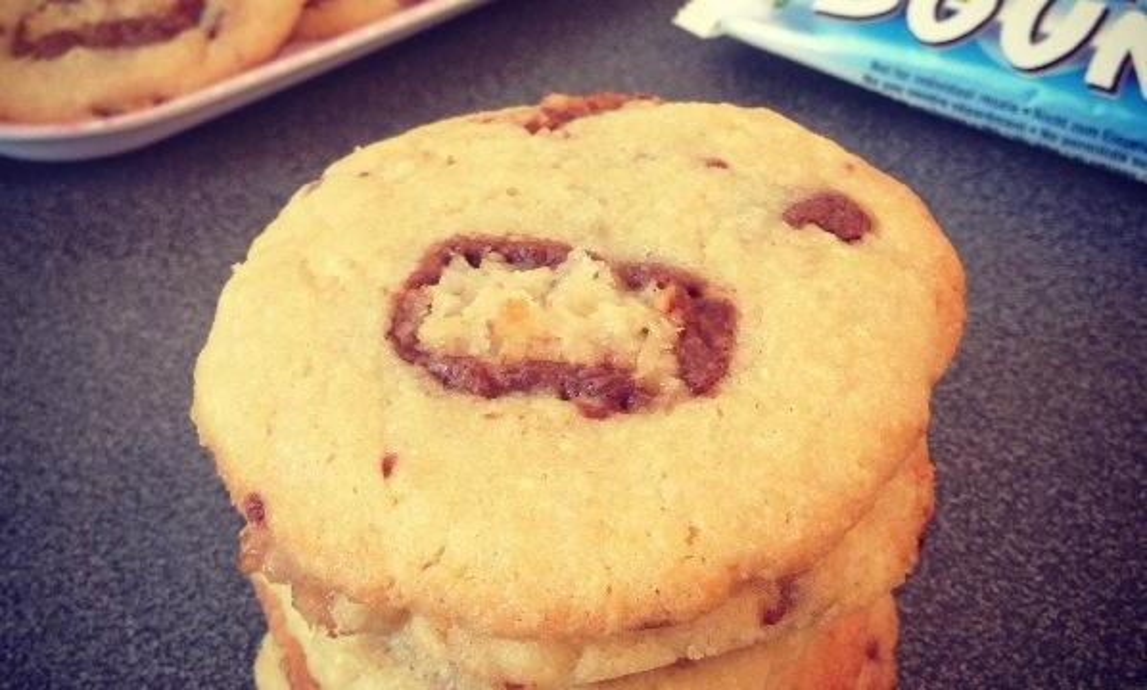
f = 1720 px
Input: How far does the coconut filling near (551, 317) lie from the point of view of this shot, in cm?
Output: 16.4 centimeters.
Input: Give me the depth of the chocolate chunk near (568, 378). Use cm.
Output: 16.0 centimeters.
Input: How far is it from the coconut filling near (551, 317) over to point (747, 229), in cm?
Output: 2.3 centimeters.
Input: In the actual world, the chocolate chunk near (568, 378) is how far from point (317, 328), in cm?
Output: 2.6 centimeters.
Input: Can you measure point (770, 491) to point (422, 393), in cm?
Output: 3.4 centimeters.
Input: Say the depth of point (422, 393). Use cm.
Output: 16.0 centimeters.
Input: Tell me the distance from the viewpoint to point (747, 229). Use cm.
Output: 17.2 centimeters.
